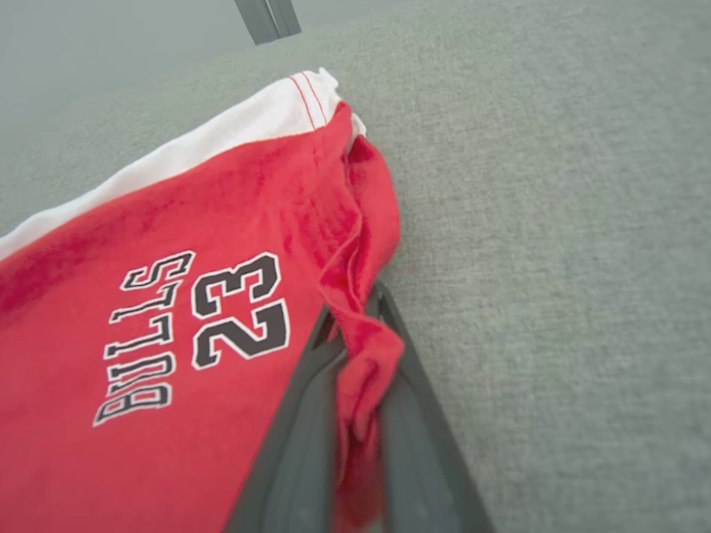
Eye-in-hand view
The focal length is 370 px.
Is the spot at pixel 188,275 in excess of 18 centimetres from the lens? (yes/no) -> No.
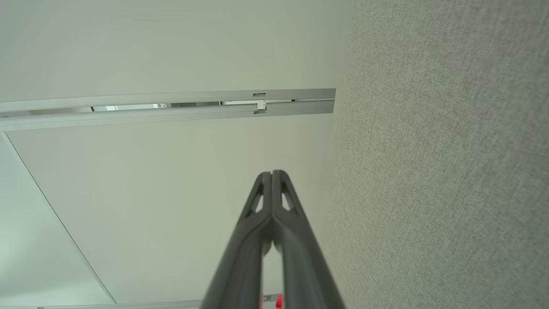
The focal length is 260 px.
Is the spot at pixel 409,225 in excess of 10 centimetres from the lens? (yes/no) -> Yes.
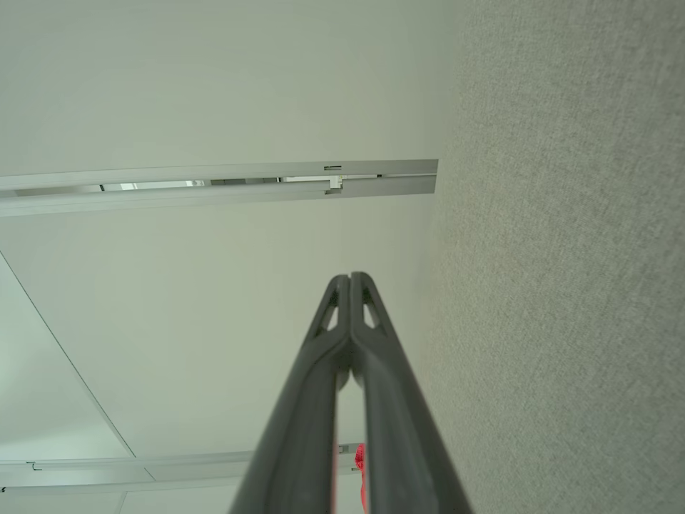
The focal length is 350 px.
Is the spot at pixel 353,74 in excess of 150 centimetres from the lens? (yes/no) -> No.
